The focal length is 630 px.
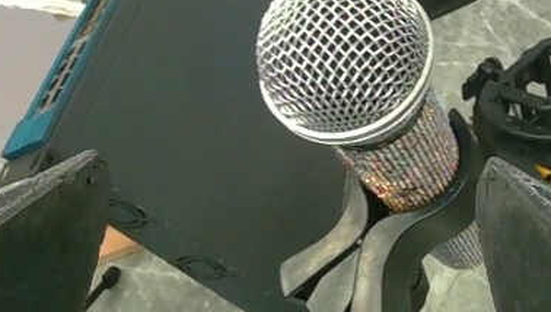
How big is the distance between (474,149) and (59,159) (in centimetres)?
23.9

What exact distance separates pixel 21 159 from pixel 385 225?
234 mm

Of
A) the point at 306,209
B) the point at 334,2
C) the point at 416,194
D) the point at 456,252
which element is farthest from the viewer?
the point at 306,209

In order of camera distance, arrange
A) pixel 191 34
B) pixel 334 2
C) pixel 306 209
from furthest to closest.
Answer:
pixel 306 209 > pixel 191 34 > pixel 334 2

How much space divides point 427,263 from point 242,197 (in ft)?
0.653

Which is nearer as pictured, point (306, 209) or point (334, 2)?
point (334, 2)

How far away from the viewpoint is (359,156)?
20.5 cm

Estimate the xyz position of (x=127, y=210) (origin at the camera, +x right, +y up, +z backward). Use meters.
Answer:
(-0.094, -0.034, -0.414)

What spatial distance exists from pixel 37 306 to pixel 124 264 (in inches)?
21.89

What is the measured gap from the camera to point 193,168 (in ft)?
1.482

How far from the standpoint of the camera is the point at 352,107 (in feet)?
0.555

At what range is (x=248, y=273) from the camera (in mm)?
474

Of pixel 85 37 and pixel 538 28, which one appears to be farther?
pixel 538 28

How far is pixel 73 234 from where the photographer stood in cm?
13.2

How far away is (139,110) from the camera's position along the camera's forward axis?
424 millimetres

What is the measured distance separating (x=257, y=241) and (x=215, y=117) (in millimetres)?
100

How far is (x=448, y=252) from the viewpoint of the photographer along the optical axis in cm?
30.8

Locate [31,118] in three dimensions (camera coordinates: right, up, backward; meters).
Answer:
(-0.148, 0.024, -0.394)

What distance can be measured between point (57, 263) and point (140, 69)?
1.055ft

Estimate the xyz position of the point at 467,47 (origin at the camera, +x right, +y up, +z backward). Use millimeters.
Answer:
(228, 129, -726)

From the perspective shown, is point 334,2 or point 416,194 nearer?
point 334,2

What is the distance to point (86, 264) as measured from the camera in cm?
14.0

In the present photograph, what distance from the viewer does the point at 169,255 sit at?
18.16 inches
